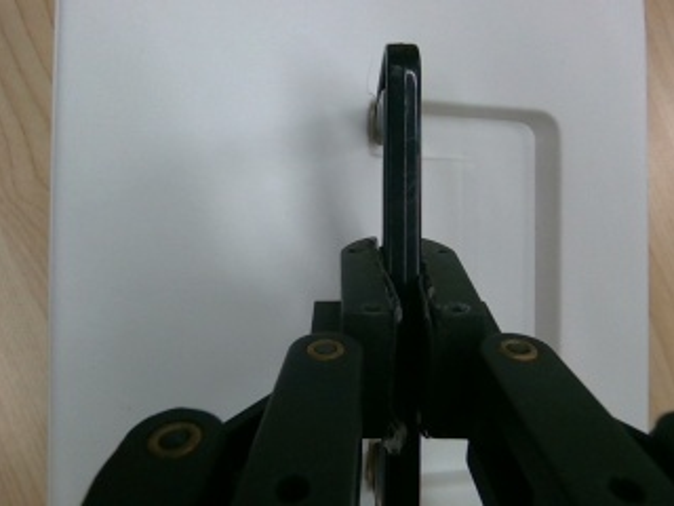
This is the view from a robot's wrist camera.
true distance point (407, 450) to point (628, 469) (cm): 4.5
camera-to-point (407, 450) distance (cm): 8.6
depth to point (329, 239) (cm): 18.6
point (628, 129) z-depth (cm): 21.1
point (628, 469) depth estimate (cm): 4.8
